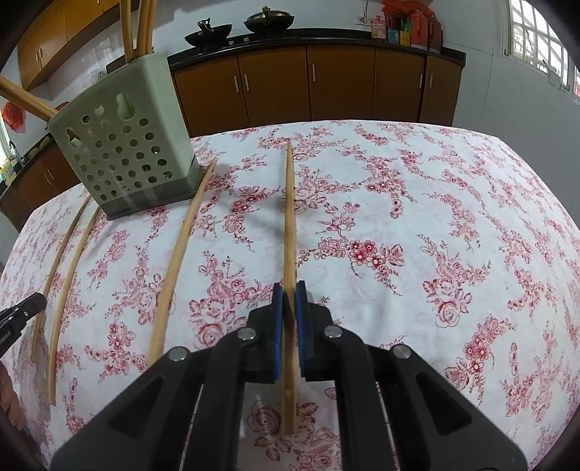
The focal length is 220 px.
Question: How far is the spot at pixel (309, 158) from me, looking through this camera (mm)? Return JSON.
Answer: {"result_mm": 228}

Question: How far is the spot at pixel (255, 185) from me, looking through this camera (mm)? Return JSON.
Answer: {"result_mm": 205}

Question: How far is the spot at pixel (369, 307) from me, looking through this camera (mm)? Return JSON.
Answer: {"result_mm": 121}

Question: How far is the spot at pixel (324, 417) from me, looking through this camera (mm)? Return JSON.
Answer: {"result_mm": 83}

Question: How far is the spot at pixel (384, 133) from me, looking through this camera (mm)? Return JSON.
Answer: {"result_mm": 269}

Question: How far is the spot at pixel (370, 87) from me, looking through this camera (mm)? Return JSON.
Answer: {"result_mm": 1085}

